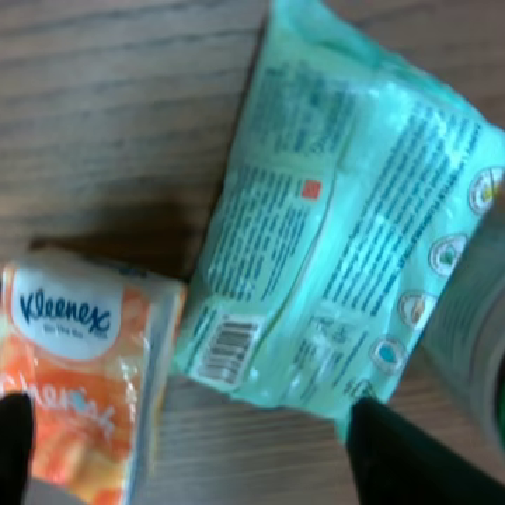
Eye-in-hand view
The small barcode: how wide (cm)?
1.3cm
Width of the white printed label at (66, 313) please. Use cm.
1.9cm
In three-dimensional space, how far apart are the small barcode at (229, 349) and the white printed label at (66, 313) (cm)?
5.6cm
